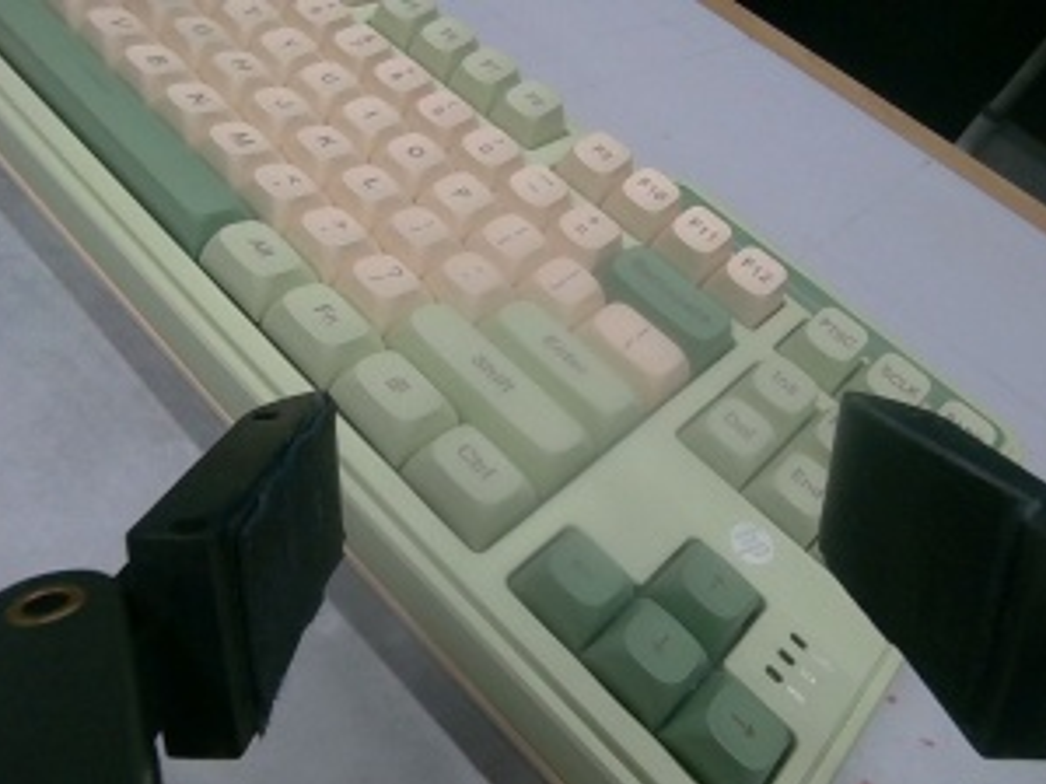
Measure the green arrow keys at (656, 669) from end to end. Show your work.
Real size ≈ 1.7 cm
Endpoints: (613, 626), (685, 698)
Apparent size = sqrt((685 - 613)^2 + (698 - 626)^2) = 102 px
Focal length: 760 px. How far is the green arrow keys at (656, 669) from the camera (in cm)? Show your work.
Depth = focal length * real size / apparent size = 760 * 1.7 / 102 = 12.7 cm
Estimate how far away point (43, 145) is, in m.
0.183
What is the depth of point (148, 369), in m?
0.175
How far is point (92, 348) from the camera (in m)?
0.174
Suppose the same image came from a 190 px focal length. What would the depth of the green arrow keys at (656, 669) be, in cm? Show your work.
Depth = focal length * real size / apparent size = 190 * 1.7 / 102 = 3.2 cm
